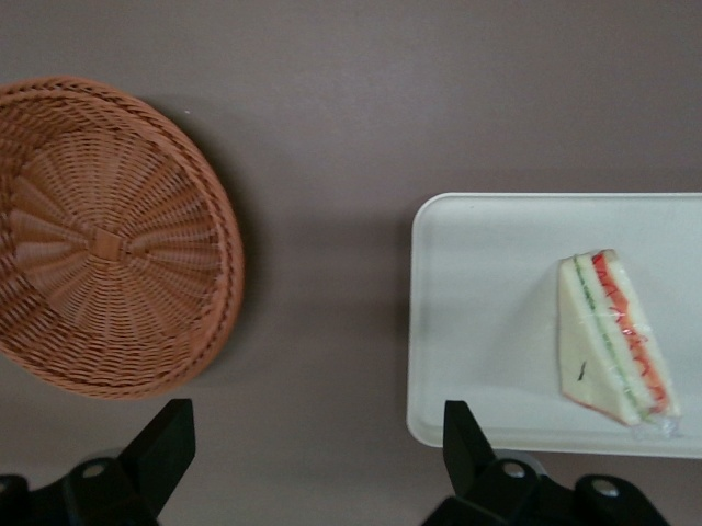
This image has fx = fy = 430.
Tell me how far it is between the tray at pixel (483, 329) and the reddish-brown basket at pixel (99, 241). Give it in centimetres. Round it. 39 centimetres
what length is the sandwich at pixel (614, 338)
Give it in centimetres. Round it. 14 centimetres end to end.
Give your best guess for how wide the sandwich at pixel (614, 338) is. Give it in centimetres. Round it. It's about 8 centimetres across.
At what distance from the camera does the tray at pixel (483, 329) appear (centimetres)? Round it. Somewhere near 42 centimetres.
